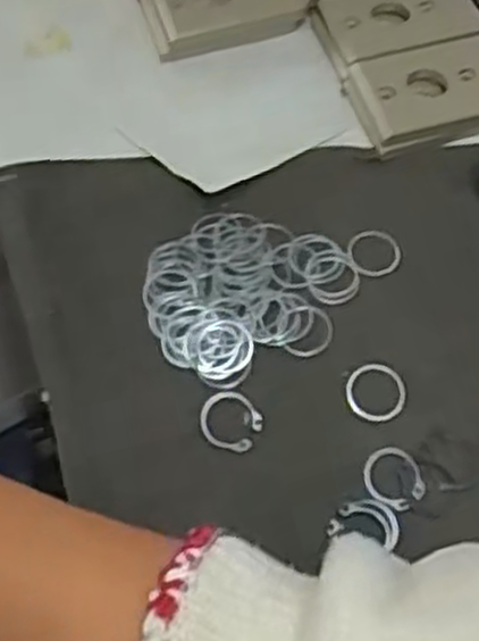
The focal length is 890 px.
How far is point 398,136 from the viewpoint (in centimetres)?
40.8

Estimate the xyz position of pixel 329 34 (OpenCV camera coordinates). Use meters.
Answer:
(0.046, -0.147, 0.439)

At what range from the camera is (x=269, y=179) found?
40.8cm

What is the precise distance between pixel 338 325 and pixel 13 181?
0.168 metres

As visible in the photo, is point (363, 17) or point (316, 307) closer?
point (316, 307)

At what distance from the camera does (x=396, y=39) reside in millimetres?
429

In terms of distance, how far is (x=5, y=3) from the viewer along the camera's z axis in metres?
0.478

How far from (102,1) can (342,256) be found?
20.3 cm

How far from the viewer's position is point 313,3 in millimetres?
447

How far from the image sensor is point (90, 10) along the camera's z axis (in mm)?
467

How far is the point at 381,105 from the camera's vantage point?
413 mm

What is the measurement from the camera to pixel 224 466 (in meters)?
0.352

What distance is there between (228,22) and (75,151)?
10.5 centimetres

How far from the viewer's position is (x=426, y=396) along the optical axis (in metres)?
0.358

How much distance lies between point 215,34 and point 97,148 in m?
0.088

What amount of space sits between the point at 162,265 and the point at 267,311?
0.171 ft

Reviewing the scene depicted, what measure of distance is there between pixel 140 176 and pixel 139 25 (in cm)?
9.7

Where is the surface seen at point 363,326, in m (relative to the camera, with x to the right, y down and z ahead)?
(0.052, 0.002, 0.376)

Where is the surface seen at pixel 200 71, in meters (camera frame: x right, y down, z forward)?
(-0.021, -0.129, 0.448)
